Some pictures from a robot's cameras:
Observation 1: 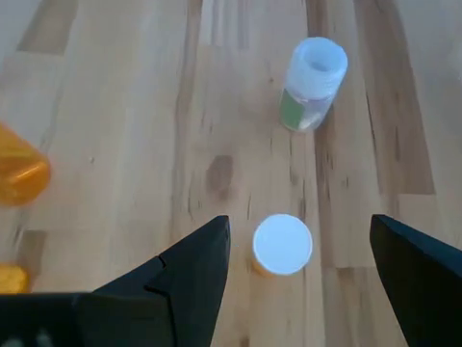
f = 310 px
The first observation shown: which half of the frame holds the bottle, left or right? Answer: right
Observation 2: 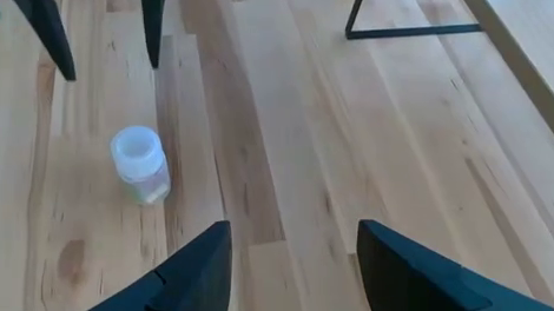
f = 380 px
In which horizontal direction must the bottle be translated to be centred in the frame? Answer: right
